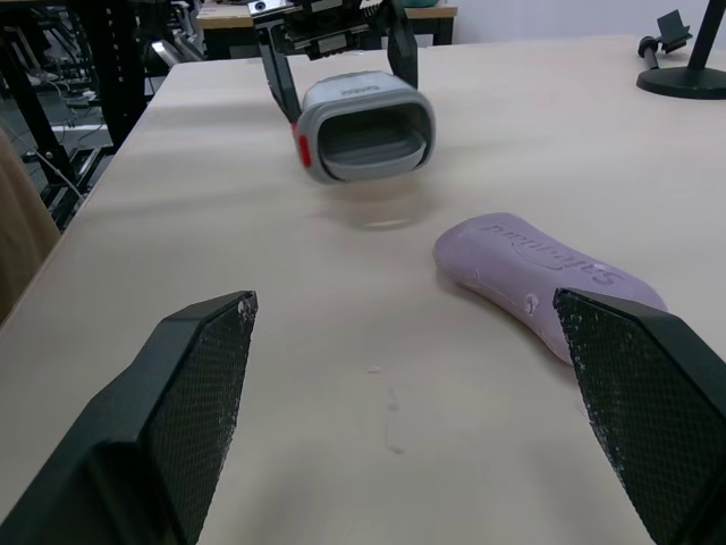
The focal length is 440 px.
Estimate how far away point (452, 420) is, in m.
0.145
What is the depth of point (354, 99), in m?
0.233
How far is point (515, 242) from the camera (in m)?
0.178
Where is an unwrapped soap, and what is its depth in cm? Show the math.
Position in the image: (545, 273)
Endpoints: (519, 320), (571, 247)
Apparent size = √((571 - 519)² + (320 - 247)²) = 90 px
Physical size ≈ 3.6 cm
Distance = focal length × physical size / apparent size = 440 × 3.6 / 90 = 17.6 cm
